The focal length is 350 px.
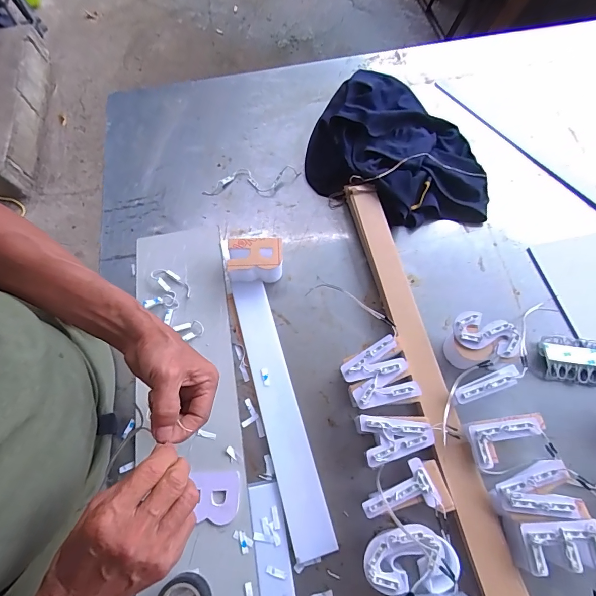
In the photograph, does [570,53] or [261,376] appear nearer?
[261,376]

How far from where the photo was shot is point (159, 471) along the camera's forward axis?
0.292m

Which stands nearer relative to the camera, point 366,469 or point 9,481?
point 9,481

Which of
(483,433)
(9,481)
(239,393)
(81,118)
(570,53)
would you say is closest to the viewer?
(9,481)

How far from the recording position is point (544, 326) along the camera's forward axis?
1.698 feet

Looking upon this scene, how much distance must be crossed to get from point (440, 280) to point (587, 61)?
0.652 metres

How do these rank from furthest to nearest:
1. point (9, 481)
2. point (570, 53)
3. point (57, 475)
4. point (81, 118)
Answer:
point (81, 118) > point (570, 53) > point (57, 475) > point (9, 481)

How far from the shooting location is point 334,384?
0.498 meters

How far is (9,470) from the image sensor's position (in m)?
0.267

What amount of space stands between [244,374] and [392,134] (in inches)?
18.80

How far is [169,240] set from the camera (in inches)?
23.33

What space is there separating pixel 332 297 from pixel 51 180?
1.685 metres

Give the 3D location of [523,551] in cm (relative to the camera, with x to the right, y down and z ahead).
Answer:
(24.1, 27.0, 37.8)

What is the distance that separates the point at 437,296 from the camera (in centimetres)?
54.4

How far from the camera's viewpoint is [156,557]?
27.1cm

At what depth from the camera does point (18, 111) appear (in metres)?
1.621

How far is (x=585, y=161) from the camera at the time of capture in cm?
65.1

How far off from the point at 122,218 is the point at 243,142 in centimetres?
26.4

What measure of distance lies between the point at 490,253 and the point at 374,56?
52.1 cm

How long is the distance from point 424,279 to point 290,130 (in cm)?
38.7

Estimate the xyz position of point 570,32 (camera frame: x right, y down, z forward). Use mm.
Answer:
(590, -576, 769)

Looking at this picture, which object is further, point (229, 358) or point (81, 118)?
point (81, 118)

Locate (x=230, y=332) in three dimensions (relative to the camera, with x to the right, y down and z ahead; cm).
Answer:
(-10.1, 5.2, 52.8)
